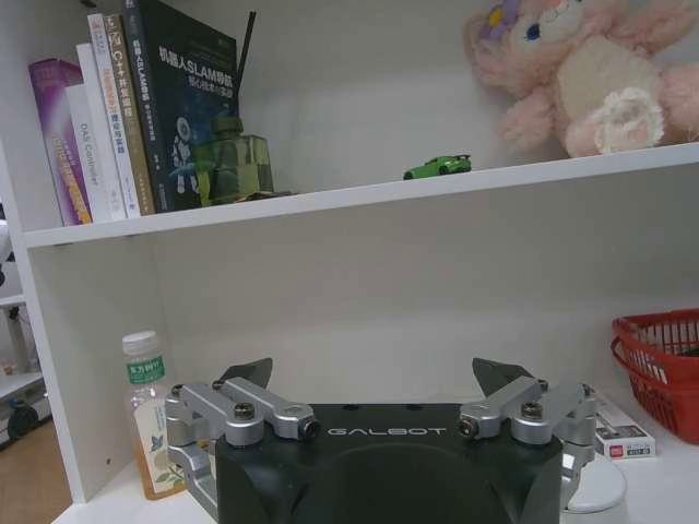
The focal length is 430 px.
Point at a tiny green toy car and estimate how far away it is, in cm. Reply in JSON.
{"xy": [442, 164], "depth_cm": 47.3}
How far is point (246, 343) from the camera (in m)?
0.733
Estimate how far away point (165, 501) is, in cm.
52.3
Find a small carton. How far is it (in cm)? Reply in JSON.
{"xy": [623, 439], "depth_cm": 49.7}
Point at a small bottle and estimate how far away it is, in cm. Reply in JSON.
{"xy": [164, 479], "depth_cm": 52.7}
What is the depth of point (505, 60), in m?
0.561
